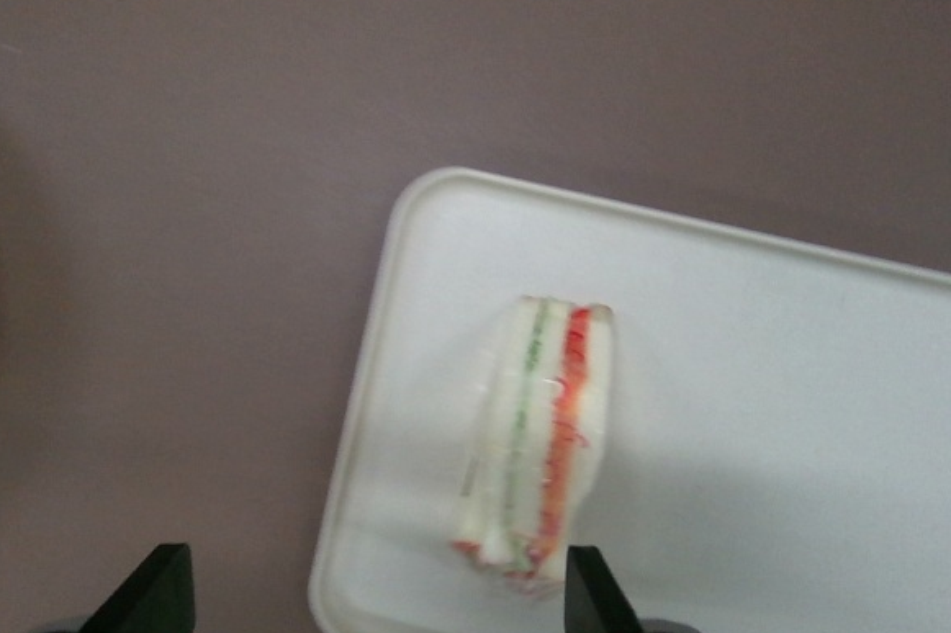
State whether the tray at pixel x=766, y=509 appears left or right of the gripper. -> Easy: right.
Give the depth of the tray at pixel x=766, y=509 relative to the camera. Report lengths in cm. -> Somewhere near 32.6 cm.
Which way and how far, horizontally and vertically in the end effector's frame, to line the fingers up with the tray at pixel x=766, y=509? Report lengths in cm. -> Go 18.6 cm right and 5.6 cm down.
